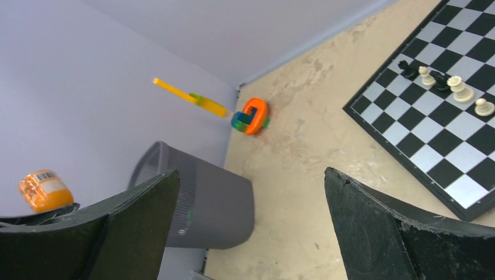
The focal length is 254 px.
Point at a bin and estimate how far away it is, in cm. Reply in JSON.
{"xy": [204, 204], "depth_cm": 61.1}
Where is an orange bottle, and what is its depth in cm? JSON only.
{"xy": [45, 190], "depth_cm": 33.7}
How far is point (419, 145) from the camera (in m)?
0.420
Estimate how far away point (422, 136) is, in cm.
42.3
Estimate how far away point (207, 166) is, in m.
0.677
